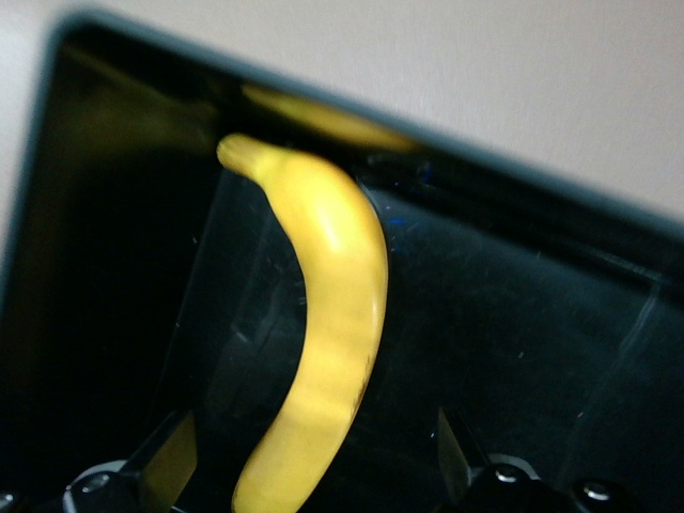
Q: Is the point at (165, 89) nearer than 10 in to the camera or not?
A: Yes.
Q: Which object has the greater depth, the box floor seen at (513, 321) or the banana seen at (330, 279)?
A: The box floor.
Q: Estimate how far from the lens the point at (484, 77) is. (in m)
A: Roughly 0.185 m.
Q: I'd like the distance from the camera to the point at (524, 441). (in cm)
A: Roughly 20.7 cm.
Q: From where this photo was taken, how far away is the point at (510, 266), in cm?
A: Roughly 19.4 cm.
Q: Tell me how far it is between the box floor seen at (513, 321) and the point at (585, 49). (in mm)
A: Roughly 124 mm.
